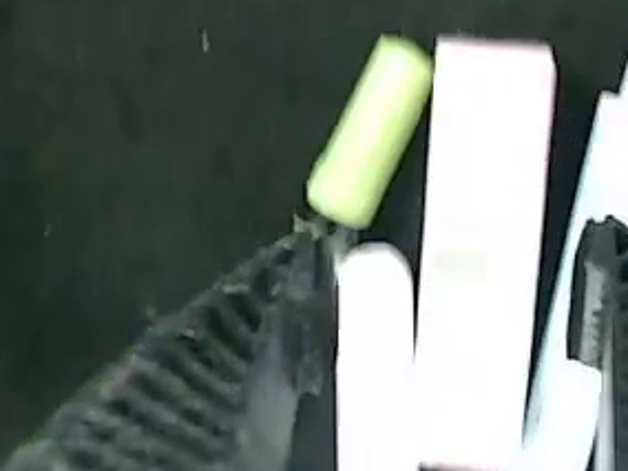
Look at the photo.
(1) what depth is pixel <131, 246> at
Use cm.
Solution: 16.8cm.
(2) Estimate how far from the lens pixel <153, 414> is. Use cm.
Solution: 10.2cm.
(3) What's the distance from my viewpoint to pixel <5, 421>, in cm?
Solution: 17.9cm.
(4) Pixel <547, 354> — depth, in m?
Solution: 0.158m.
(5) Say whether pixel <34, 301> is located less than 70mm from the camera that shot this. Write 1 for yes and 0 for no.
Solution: 0
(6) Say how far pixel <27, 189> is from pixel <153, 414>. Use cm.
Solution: 7.8cm.
